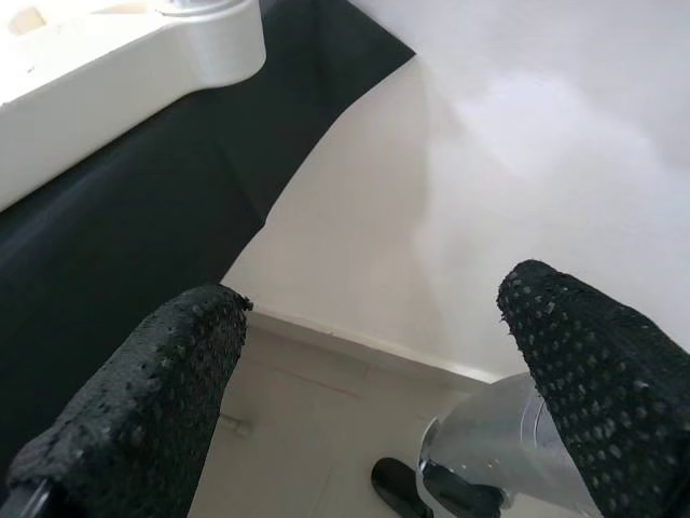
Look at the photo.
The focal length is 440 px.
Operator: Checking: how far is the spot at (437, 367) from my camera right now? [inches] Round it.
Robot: 33
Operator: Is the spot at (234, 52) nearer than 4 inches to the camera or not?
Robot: No
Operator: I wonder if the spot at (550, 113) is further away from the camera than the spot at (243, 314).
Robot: Yes
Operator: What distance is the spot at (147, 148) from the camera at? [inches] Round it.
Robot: 9
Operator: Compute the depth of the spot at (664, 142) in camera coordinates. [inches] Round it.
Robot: 17
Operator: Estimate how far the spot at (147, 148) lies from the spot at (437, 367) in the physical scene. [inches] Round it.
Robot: 29
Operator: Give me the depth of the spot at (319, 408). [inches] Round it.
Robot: 33
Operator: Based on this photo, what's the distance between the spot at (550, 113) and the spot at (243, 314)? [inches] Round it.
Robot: 17
